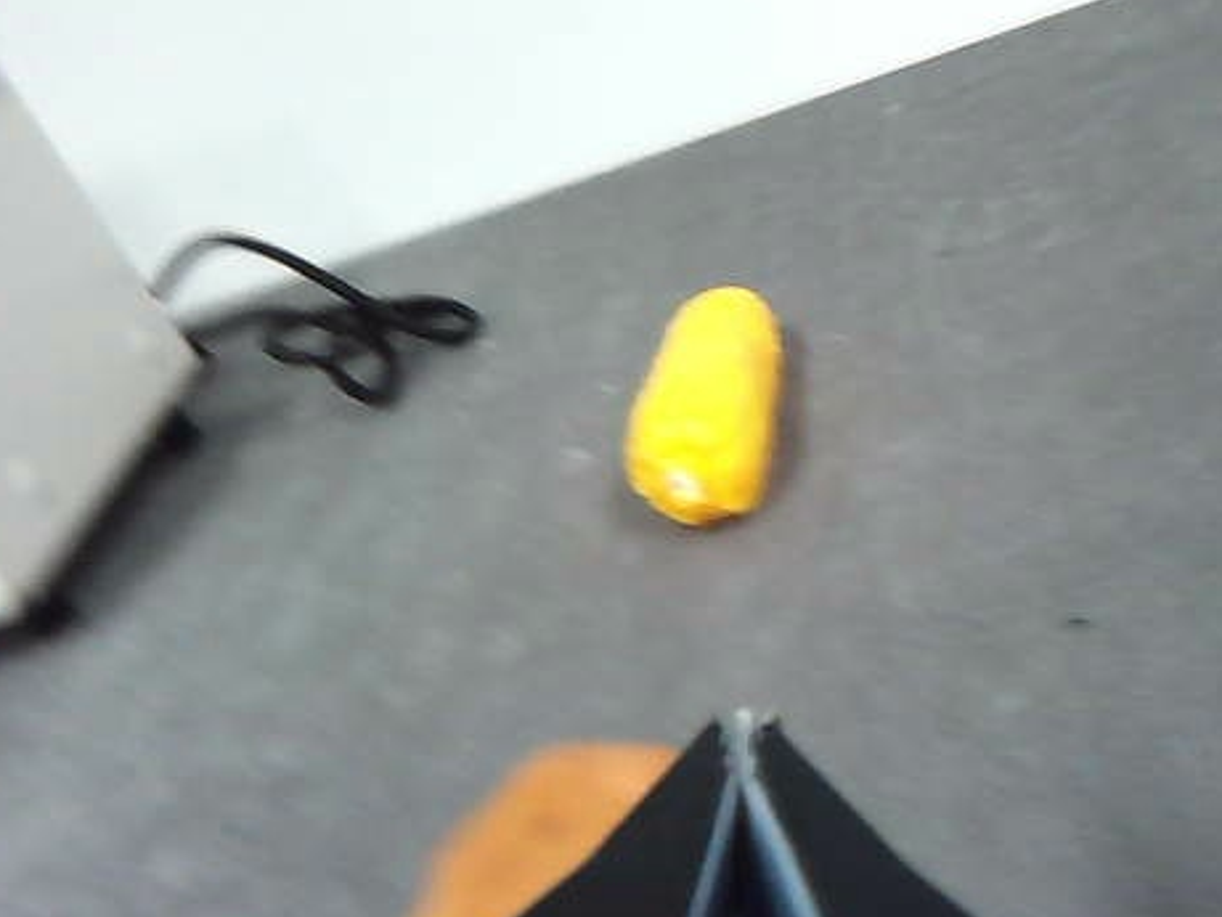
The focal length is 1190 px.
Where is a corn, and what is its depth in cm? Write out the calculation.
Pixel: (703, 417)
Endpoints: (639, 392), (775, 417)
Apparent size = sqrt((775 - 639)**2 + (417 - 392)**2) = 138 px
Real size ~ 4.7 cm
Distance from the camera = focal length * real size / apparent size = 1190 * 4.7 / 138 = 40.5 cm
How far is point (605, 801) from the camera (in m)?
0.23
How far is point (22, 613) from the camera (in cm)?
47.3
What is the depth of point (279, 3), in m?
0.71
